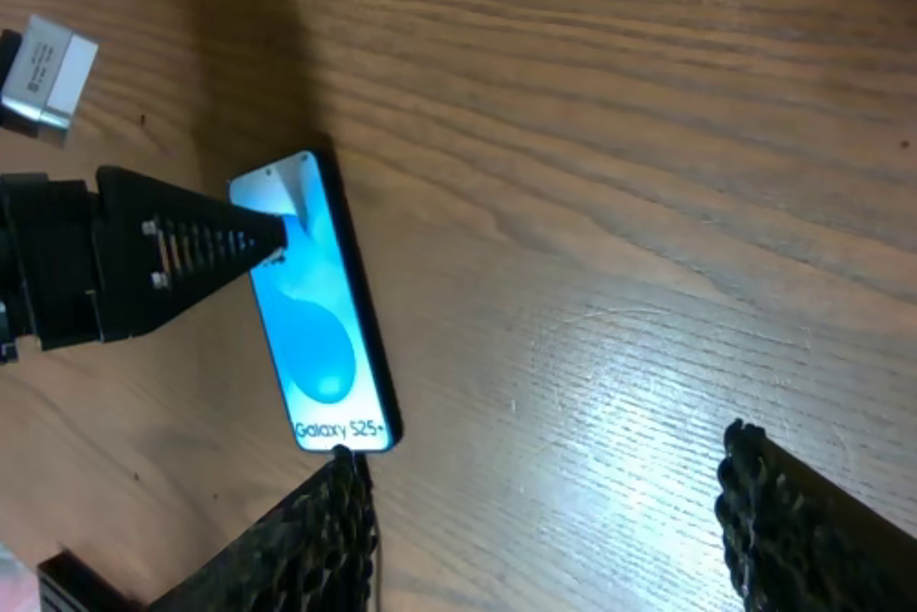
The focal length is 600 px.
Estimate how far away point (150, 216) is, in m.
0.24
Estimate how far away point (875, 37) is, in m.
0.18
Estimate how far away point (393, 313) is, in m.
0.29
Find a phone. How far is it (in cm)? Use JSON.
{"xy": [313, 295], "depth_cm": 30.3}
